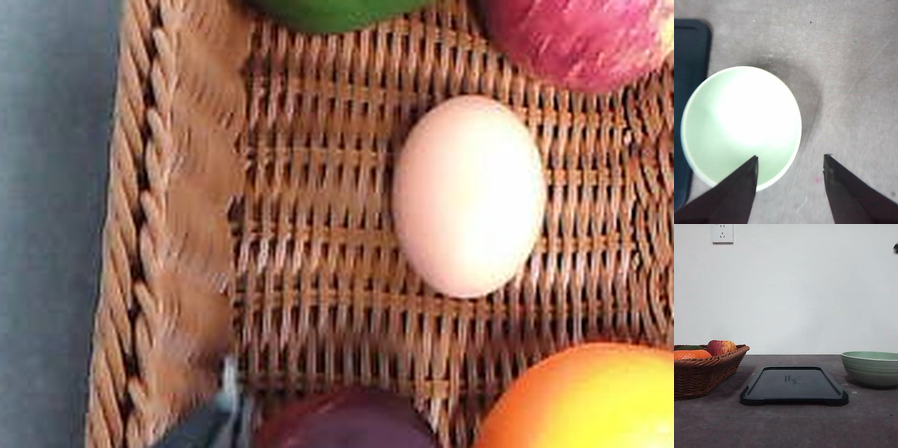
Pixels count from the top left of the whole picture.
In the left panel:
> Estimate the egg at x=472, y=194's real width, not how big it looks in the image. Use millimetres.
Around 42 millimetres.
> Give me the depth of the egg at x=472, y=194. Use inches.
Around 12 inches.
